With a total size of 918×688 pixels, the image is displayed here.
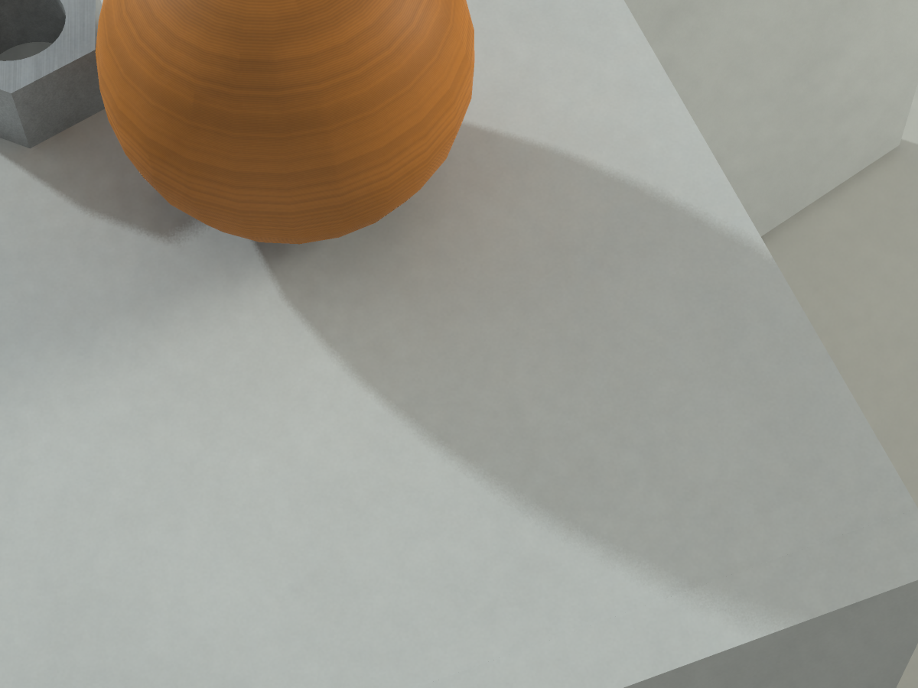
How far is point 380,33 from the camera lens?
0.365m

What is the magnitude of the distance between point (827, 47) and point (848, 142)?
0.101 metres

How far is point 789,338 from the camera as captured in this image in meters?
0.402

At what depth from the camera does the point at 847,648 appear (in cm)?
38.9

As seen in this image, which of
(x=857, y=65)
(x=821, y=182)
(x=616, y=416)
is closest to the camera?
(x=616, y=416)

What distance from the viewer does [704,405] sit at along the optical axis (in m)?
0.393

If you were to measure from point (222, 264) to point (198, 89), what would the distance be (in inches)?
2.45

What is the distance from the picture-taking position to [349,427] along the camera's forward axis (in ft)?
1.285

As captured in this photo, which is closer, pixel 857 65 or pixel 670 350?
pixel 670 350

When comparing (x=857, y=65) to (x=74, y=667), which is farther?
(x=857, y=65)

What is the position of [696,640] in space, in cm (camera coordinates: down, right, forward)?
(5.9, 4.7, 36.3)

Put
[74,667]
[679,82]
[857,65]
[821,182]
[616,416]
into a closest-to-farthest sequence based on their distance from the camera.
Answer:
[74,667], [616,416], [679,82], [857,65], [821,182]

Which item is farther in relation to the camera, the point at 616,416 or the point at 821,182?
the point at 821,182

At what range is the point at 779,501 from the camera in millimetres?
380

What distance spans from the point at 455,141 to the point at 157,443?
104 millimetres

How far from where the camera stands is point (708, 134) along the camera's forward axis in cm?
82.0

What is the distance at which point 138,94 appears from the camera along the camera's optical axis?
0.372 metres

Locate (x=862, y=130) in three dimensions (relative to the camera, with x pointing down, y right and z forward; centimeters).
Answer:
(-10.9, 20.5, 92.5)

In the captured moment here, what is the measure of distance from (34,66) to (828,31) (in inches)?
19.21

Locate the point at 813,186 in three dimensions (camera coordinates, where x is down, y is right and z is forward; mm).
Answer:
(-81, 182, 935)

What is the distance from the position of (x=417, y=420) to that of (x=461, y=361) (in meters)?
0.018

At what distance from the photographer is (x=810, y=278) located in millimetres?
927

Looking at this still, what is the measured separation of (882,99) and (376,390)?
1.908 ft
